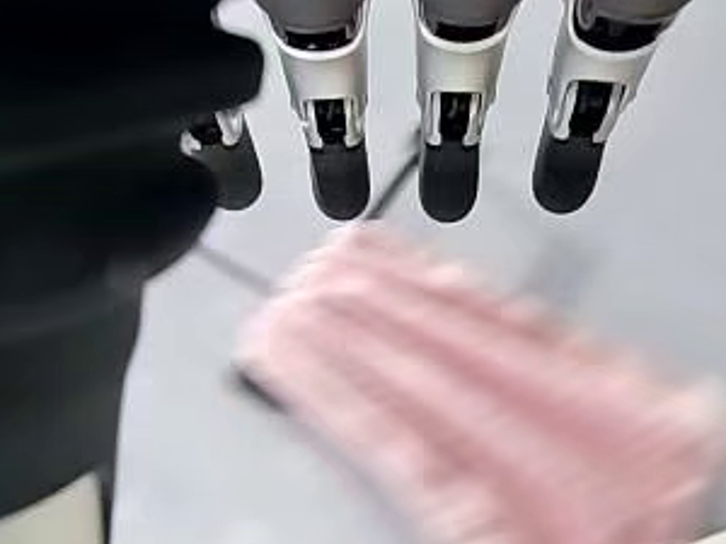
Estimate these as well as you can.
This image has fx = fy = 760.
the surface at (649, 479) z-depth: 0.609 metres
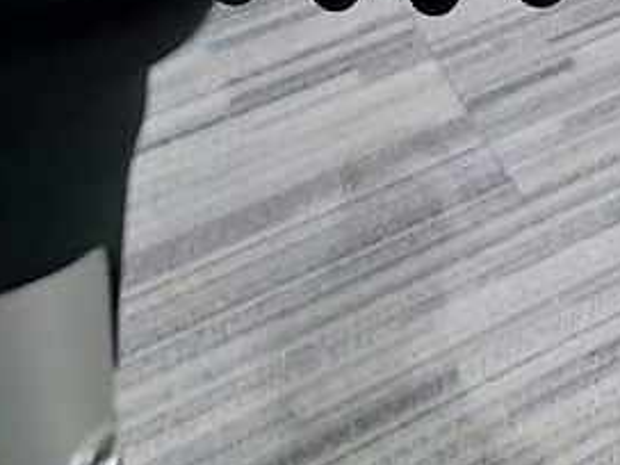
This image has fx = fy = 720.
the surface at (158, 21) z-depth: 0.065 metres
